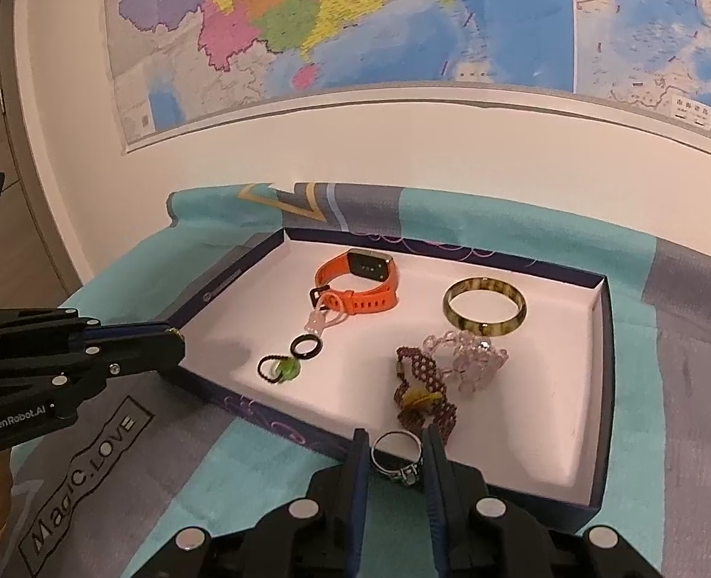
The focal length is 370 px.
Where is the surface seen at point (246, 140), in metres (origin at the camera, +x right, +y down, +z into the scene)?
(-0.150, -0.205, 0.462)

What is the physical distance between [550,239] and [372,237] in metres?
0.162

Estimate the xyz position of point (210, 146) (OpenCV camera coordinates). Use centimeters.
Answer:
(-22.0, -22.1, 50.2)

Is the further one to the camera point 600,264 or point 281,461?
point 600,264

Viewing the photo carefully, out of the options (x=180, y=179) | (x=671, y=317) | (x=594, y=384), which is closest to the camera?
(x=594, y=384)

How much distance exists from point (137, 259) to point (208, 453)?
0.385 meters

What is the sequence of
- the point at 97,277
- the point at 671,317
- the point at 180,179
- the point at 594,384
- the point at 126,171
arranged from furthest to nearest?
1. the point at 126,171
2. the point at 180,179
3. the point at 97,277
4. the point at 671,317
5. the point at 594,384

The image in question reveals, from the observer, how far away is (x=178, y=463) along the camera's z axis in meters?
0.188

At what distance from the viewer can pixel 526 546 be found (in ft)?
0.168

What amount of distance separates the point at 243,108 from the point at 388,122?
21.0 centimetres

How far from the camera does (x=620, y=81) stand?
0.214 m

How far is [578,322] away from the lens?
0.234 m

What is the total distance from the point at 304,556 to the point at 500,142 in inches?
13.46

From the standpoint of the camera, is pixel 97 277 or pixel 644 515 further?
pixel 97 277

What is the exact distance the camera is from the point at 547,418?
17.5 centimetres

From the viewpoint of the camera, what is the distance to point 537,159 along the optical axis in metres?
0.293

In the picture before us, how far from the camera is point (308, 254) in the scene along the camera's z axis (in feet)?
1.172

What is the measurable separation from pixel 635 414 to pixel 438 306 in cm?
15.9

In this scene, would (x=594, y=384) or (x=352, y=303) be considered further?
(x=352, y=303)

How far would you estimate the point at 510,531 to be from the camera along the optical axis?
5.6 cm

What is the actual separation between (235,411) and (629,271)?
33.8 cm

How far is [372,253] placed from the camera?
0.302 metres

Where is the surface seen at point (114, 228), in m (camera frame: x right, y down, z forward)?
(-0.655, -0.190, 0.847)
